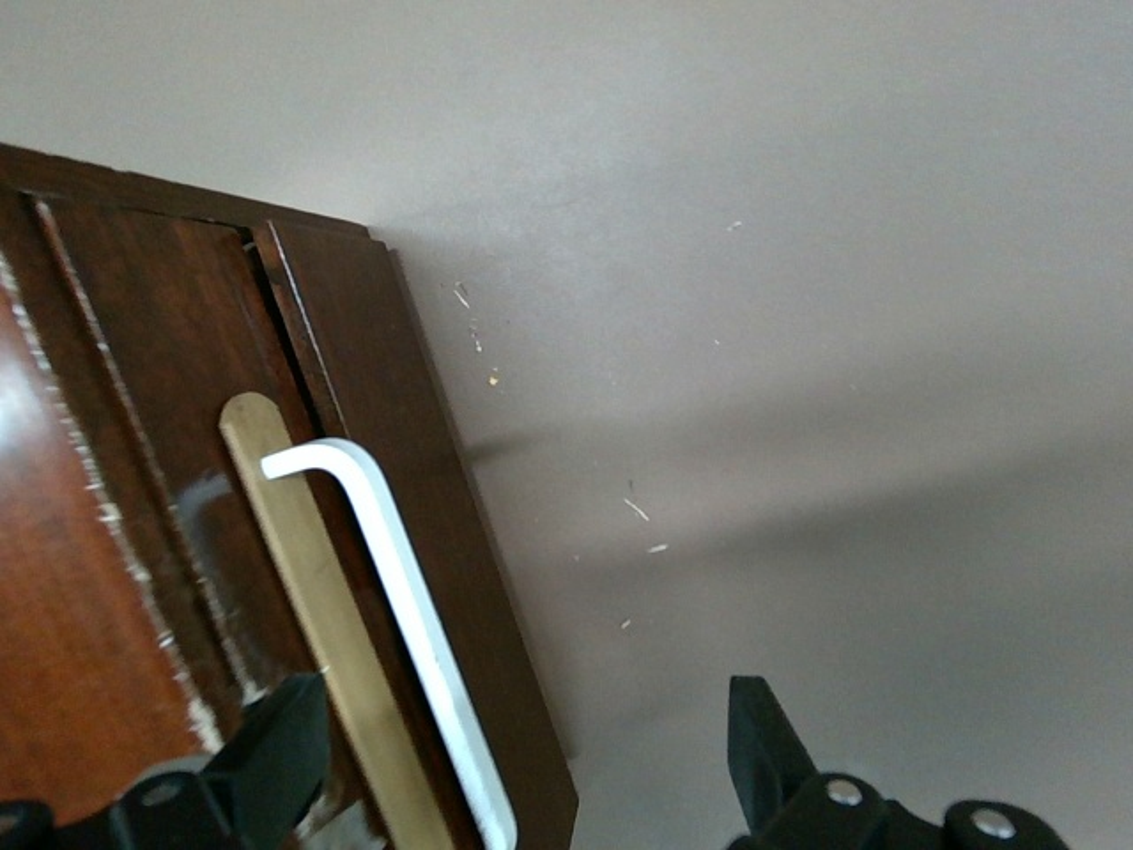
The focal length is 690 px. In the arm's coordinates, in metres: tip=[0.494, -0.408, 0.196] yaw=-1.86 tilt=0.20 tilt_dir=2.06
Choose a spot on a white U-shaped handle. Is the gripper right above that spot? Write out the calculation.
White U-shaped handle: pixel (344, 459)
Where the gripper would land: (606, 464)
Offset right in the picture ~ -0.064 m
Offset up in the picture ~ 0.044 m
Picture right, in the arm's axes = (cos(yaw), sin(yaw)) = (cos(-1.86), sin(-1.86)) = (-0.285, -0.958)
Picture up, in the arm's axes = (-sin(yaw), cos(yaw)) = (0.958, -0.285)
Move = offset right * picture right + offset up * picture up = -0.064 * (-0.285, -0.958) + 0.044 * (0.958, -0.285) = (0.060, 0.049) m
New position = tip + move = (0.494, -0.408) + (0.060, 0.049) = (0.554, -0.359) m
Distance to move = sqrt(0.060**2 + 0.049**2) = 0.077 m
Lined up (within 0.02 m)? 0.077 >= 0.02, so no
